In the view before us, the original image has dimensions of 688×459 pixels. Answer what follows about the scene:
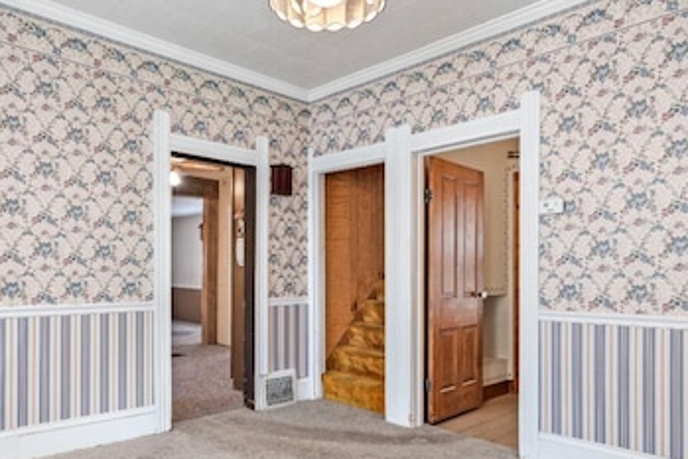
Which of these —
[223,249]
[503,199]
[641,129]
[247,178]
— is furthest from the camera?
[223,249]

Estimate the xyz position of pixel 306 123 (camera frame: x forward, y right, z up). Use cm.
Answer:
(495, -36, 96)

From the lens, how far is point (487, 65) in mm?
3718

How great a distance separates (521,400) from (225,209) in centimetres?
484

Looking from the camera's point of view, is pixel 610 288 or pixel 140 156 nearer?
pixel 610 288

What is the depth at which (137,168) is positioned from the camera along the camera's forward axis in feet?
12.1

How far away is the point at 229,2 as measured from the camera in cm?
336

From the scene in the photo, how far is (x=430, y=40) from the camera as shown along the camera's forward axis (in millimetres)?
3925

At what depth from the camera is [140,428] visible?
3.51 meters

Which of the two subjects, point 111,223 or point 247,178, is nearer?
point 111,223

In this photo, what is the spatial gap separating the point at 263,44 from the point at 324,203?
154 centimetres

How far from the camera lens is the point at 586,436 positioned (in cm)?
301

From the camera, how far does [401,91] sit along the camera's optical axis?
4.23 m

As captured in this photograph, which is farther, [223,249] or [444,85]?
[223,249]

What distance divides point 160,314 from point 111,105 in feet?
4.90

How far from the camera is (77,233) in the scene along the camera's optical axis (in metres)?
3.37

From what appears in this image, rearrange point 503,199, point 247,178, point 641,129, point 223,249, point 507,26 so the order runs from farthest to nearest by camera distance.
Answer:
point 223,249 > point 503,199 > point 247,178 > point 507,26 > point 641,129

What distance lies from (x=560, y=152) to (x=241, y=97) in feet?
8.32

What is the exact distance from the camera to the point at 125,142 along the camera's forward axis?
144 inches

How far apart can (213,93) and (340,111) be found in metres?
1.11

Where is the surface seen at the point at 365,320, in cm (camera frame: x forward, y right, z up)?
(506, 20, -92)

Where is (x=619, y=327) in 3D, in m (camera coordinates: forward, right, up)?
(2.98, 1.57, -0.58)

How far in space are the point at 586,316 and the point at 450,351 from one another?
1.33m
